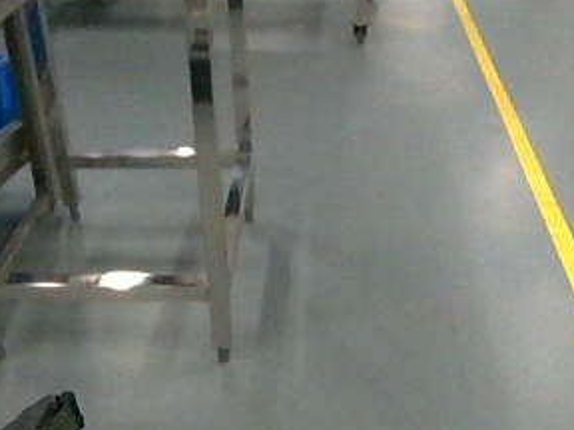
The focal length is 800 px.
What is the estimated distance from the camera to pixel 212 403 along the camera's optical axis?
1521mm

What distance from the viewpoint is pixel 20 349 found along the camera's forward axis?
1.674m

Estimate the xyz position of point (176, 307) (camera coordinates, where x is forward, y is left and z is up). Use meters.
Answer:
(1.791, 0.246, -0.208)

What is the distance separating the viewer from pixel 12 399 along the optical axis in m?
1.543

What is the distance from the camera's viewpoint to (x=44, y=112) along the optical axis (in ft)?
6.480

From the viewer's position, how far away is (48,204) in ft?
6.970

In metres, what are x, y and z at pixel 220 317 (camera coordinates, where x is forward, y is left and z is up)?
(1.563, 0.130, -0.202)

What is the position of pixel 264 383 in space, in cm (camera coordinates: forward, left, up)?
(156.4, 4.5, -33.2)

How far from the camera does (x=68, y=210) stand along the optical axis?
2198mm

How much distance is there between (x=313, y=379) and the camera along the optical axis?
157.2 cm

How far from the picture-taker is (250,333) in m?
1.702

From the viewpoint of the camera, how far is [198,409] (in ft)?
4.940
